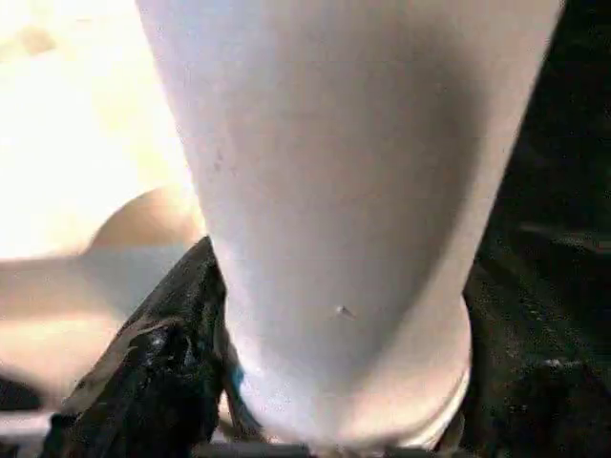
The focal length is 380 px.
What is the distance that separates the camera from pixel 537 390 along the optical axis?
0.209 ft

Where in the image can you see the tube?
(344, 190)
